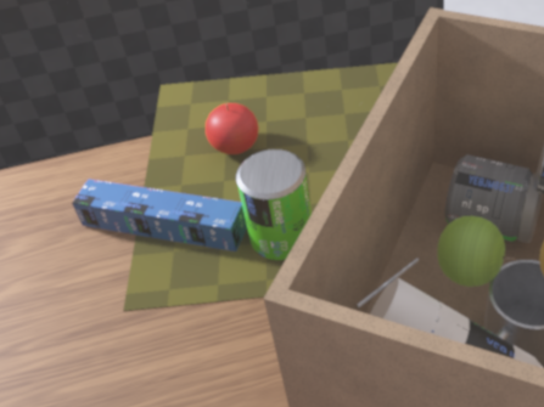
Operator: From the camera, how far is the spot at column 515, row 120? In millimeters, please. Roughly is fine. Number only.
Robot: 800
Operator: Where along the depth axis is the mug at column 528, row 307, counting from the camera? In millimeters, please. Roughly is fine. Number only.
Robot: 740
Operator: camera to the can at column 274, row 201 distance pls
In millimeters, please. Roughly is fine. Number only.
Robot: 759
Operator: distance camera the spot at column 65, row 382
In millimeters, please. Roughly is fine. Number only.
Robot: 771
Operator: Compute the depth of the spot at column 531, row 101 in camera coordinates. In millimeters, please. Roughly is fine. Number only.
Robot: 771
Operator: The spot at column 276, row 292 and the spot at column 186, row 216: which of them is farther from the lens?
Robot: spot at column 186, row 216
Operator: Please report the distance between the lens and the spot at column 446, row 84. In millimeters, please. Roughly is fine. Number only.
Robot: 808
Operator: From the mug at column 528, row 307, how far is the can at column 274, row 201? In millimeters, please. Roughly is fine. Number only.
Robot: 286
